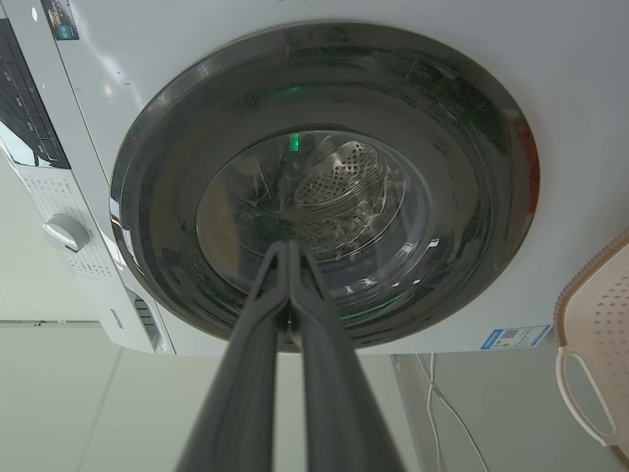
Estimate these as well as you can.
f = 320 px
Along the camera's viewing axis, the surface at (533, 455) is 0.720 m out.
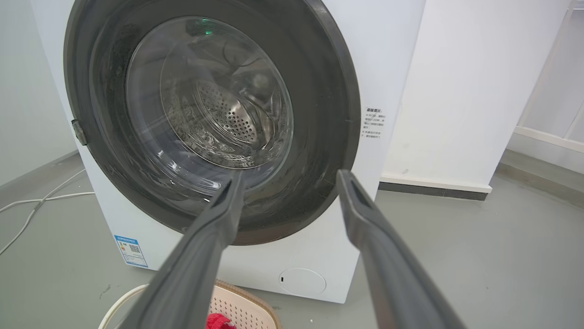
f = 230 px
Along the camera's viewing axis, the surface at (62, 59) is 0.362 m out.
